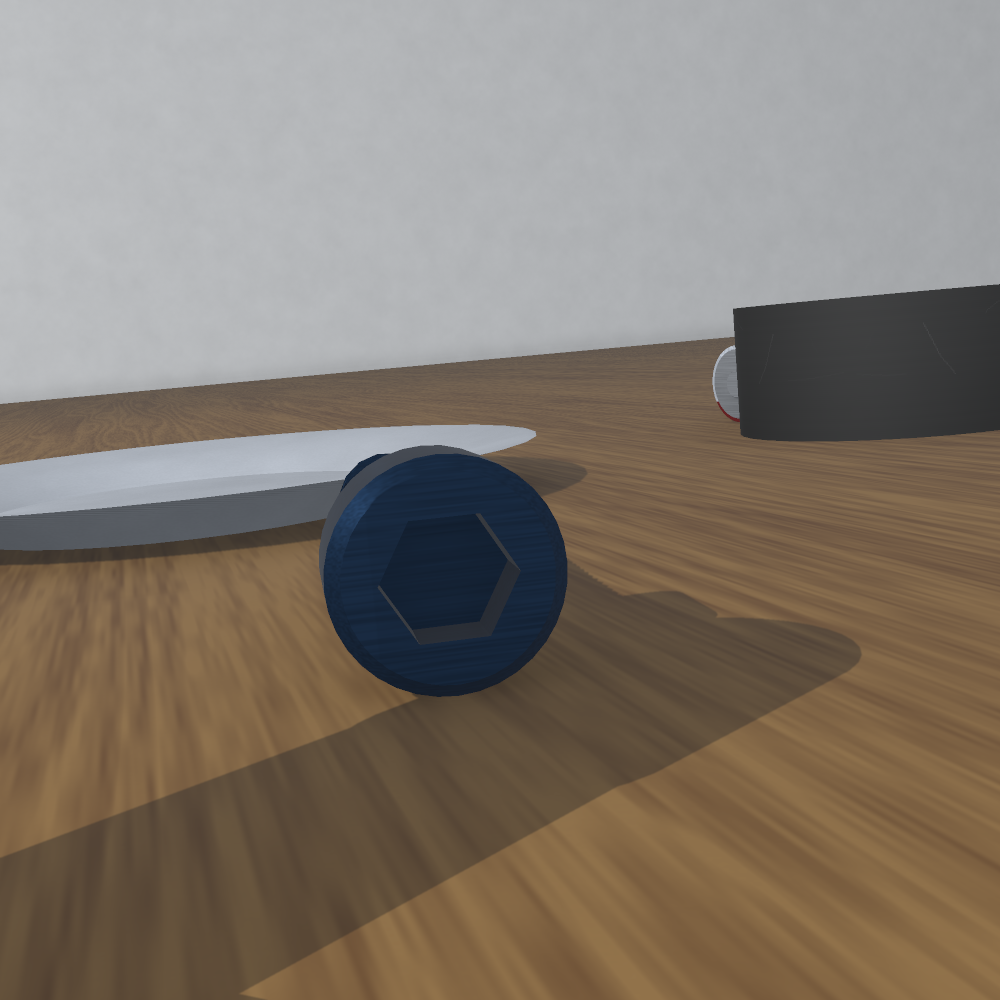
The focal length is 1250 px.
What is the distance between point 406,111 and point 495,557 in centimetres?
268.9

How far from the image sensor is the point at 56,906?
0.348 feet

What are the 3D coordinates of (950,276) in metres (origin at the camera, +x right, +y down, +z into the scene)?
(1.139, -0.565, 3.148)

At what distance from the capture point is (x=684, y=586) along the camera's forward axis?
213 millimetres

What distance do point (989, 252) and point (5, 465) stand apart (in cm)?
314.0

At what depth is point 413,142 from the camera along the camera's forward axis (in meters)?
2.72

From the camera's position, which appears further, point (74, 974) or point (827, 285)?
point (827, 285)

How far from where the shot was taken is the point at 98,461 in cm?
45.7

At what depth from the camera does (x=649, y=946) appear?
90mm

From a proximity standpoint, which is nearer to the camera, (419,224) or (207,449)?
(207,449)

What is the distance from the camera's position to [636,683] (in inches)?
6.19

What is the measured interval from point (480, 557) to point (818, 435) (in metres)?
0.29

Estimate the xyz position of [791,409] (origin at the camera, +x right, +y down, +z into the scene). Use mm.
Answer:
(102, -32, 435)

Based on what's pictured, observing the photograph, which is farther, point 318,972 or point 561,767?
point 561,767

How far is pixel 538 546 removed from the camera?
15.6 centimetres

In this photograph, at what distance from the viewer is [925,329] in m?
0.41

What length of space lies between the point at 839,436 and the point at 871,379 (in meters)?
0.02
